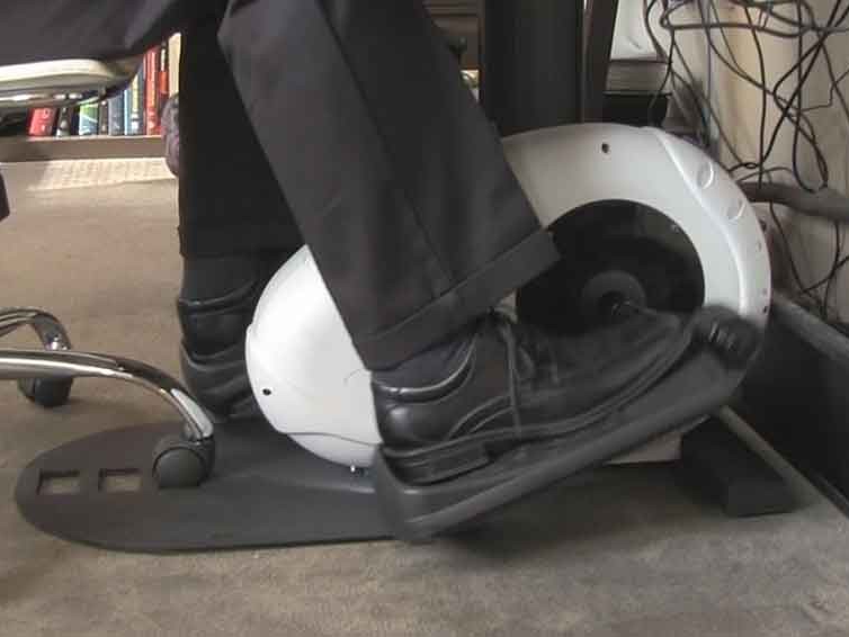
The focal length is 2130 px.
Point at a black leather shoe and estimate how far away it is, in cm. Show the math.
Position in the image: (519, 391)
Edge pixels: (381, 434), (689, 333)
Span in pixels = √((689 − 381)² + (434 − 333)²) = 324 px
Actual span ≈ 29.1 cm
Depth = focal length × actual span / span in pixels = 2130 × 29.1 / 324 = 191.3 cm
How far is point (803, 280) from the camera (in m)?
2.422
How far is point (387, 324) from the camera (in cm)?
186.7
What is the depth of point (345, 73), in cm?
182.8
